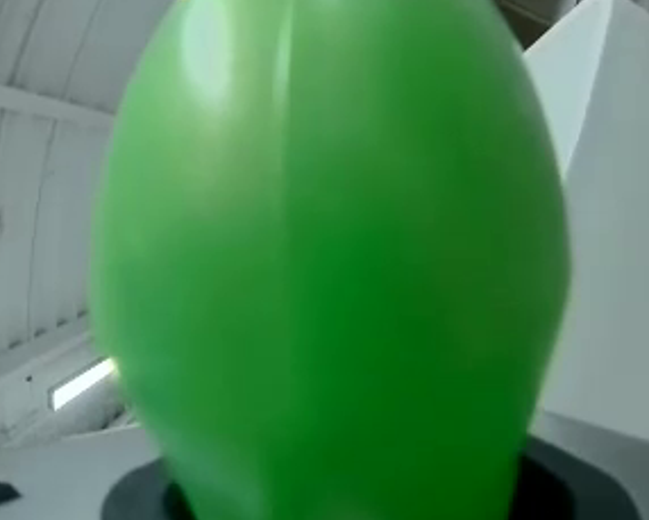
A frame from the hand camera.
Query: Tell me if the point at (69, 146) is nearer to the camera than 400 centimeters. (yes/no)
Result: yes
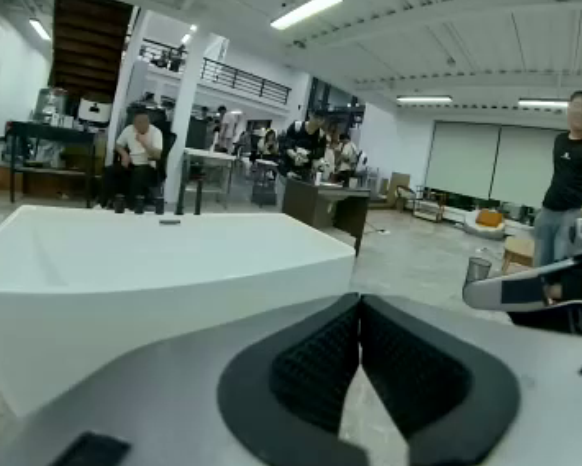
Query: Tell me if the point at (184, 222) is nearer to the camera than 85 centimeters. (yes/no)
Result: no
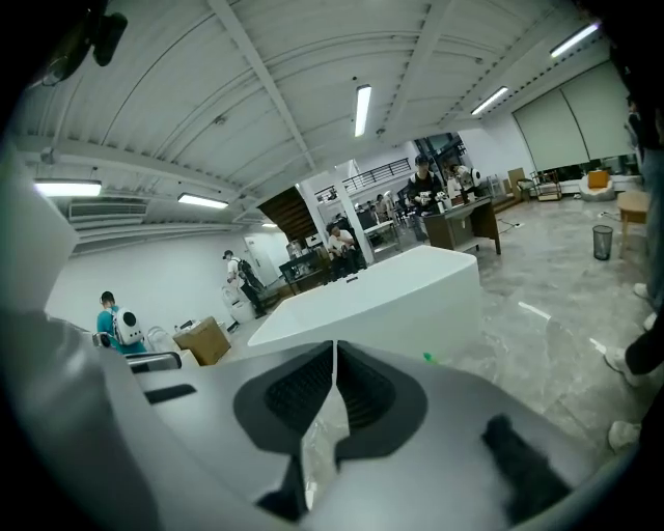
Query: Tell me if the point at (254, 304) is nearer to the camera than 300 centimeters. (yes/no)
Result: no
